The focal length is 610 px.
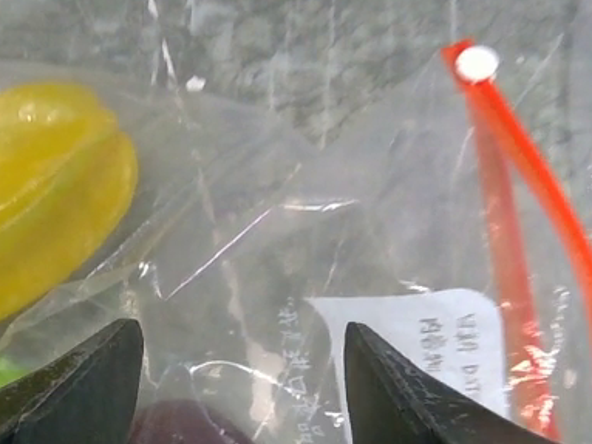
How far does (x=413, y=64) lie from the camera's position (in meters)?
0.324

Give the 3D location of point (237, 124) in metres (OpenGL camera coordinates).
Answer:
(-0.026, 0.043, -0.269)

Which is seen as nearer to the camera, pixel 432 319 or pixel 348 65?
pixel 432 319

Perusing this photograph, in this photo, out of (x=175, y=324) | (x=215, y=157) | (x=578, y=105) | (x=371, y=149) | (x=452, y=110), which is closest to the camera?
(x=175, y=324)

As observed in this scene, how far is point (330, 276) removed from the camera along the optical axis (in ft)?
0.891

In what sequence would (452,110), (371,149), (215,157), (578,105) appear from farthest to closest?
(578,105)
(452,110)
(371,149)
(215,157)

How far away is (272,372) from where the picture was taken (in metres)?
0.249

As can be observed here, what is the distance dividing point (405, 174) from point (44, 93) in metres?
0.179

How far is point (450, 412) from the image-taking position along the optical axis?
9.1 cm

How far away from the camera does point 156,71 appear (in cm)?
25.8

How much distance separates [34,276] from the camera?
18.7cm

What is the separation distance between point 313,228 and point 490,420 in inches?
7.45

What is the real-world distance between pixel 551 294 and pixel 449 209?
7.8cm

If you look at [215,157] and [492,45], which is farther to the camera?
[492,45]

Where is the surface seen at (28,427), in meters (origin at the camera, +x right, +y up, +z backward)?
(-0.037, -0.029, -0.081)

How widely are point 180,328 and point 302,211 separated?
77 mm

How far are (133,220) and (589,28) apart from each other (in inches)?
12.66

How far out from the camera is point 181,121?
0.257 m

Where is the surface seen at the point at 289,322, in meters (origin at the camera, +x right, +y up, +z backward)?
(-0.003, -0.043, -0.257)

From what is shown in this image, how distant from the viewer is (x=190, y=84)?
264 millimetres

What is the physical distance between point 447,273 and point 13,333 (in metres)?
0.200

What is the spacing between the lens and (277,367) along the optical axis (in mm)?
250

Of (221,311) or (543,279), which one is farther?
(543,279)
